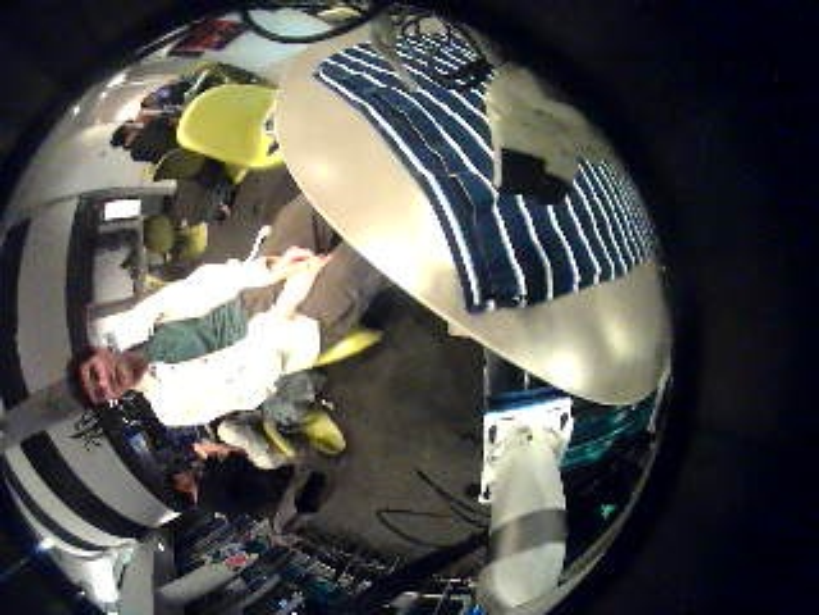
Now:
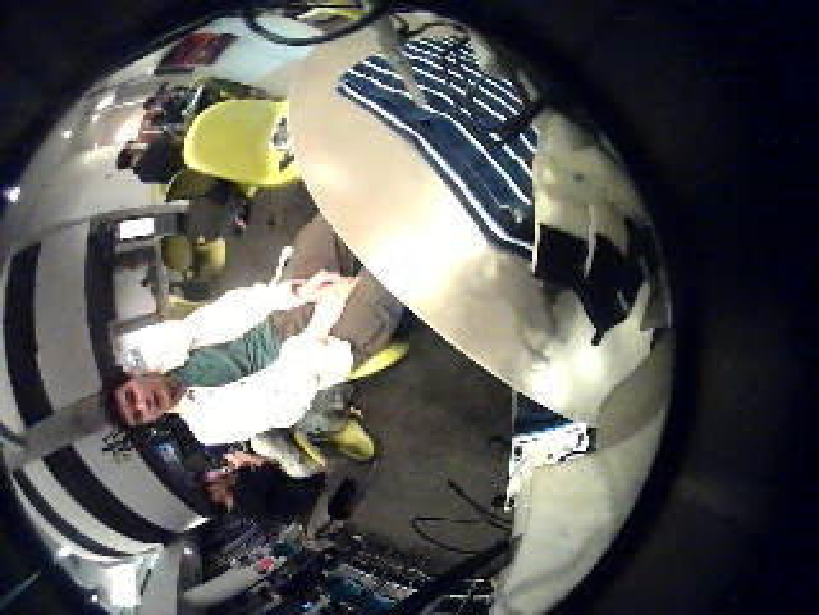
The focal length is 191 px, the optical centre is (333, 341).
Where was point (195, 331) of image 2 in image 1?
[164, 307]
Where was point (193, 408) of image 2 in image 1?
[154, 386]
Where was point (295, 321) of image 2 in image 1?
[265, 298]
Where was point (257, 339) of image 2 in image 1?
[225, 316]
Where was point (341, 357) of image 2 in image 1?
[307, 335]
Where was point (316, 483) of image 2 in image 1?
[283, 475]
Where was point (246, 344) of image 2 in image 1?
[214, 320]
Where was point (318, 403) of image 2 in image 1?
[286, 389]
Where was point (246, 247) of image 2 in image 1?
[228, 232]
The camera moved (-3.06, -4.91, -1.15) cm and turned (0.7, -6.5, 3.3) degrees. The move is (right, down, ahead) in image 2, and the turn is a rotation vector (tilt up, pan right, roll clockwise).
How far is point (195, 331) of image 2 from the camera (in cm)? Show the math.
Same point in image 1: (164, 307)
Lens distortion: too large to triangulate
Depth by eye ≈ 57.0 cm
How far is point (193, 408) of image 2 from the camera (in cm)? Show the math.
Same point in image 1: (154, 386)
Lens distortion: too large to triangulate
Depth by eye ≈ 48.3 cm
